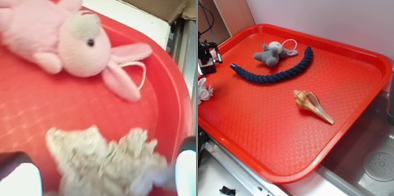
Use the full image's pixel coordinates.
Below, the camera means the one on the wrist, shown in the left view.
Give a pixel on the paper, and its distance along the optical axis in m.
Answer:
[108, 175], 0.094 m

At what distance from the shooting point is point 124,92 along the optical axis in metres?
0.12

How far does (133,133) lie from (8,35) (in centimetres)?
9.0

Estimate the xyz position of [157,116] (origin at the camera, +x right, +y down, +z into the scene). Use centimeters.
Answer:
(4.2, 1.3, 12.8)

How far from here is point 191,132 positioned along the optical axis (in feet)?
0.38

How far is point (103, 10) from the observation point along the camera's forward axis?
16.2 centimetres

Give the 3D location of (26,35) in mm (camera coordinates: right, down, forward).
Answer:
(-40, -35, 103)

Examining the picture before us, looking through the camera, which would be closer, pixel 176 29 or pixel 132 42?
pixel 132 42

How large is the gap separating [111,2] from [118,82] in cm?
9.2

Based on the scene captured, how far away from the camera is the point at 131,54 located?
12.2 cm

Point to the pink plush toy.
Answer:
(52, 37)

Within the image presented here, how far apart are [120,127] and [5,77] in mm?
82

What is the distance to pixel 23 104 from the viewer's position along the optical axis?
11.6 cm

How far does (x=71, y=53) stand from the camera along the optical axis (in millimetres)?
107

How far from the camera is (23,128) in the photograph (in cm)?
11.2

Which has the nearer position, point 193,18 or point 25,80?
point 25,80

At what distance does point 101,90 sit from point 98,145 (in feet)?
0.14

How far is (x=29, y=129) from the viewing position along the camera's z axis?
0.369 ft

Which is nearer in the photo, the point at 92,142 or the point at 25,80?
the point at 92,142
